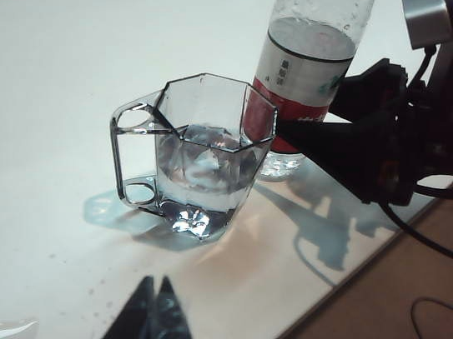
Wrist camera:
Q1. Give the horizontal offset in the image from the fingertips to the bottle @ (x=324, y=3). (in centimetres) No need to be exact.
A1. right 9 centimetres

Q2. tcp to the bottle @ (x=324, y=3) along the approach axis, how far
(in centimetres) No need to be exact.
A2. 19 centimetres

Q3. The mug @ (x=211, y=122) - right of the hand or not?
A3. yep

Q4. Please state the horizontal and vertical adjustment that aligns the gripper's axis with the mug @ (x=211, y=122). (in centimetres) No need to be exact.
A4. right 2 centimetres; down 5 centimetres

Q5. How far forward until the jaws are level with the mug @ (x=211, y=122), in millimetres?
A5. 193 millimetres

